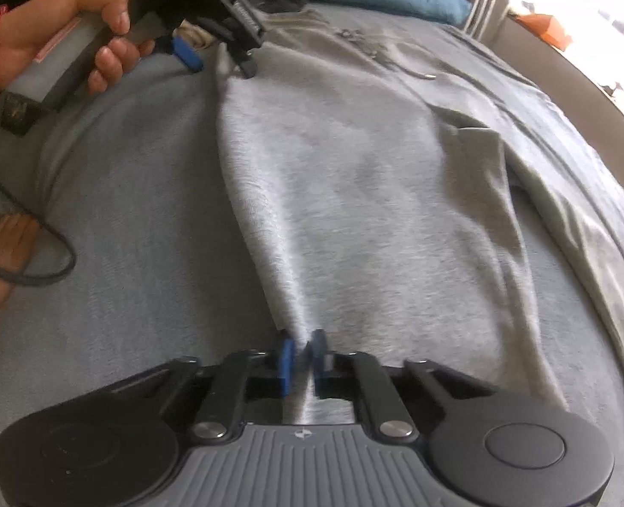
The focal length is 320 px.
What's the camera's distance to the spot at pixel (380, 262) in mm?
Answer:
196
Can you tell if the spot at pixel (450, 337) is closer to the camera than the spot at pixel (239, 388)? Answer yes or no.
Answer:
No
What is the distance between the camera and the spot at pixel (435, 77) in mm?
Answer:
385
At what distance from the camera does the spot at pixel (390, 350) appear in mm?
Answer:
168
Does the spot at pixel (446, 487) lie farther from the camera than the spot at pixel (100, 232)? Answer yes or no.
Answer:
No
